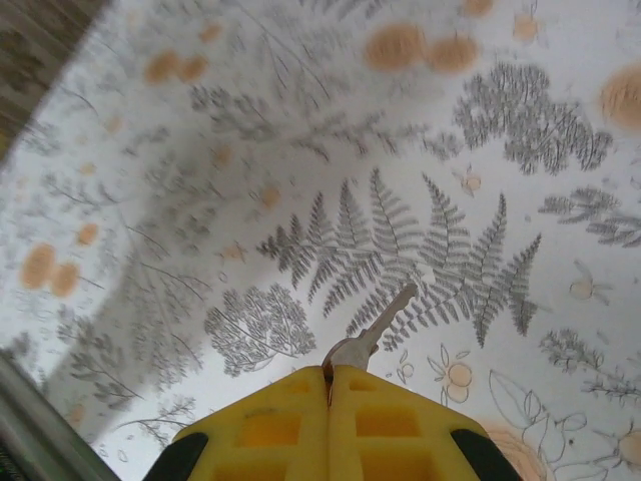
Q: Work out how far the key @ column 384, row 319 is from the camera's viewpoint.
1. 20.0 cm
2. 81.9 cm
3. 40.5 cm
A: 1.
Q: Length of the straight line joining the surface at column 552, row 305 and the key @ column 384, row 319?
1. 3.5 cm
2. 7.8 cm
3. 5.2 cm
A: 2.
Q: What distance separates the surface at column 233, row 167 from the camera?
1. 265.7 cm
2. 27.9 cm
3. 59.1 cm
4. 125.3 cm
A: 2.
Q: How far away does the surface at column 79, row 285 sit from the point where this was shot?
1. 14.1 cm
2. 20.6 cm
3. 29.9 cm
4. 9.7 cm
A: 3.
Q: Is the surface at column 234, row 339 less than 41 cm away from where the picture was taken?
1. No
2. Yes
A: 2.
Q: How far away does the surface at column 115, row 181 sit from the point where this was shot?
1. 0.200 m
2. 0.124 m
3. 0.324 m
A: 3.
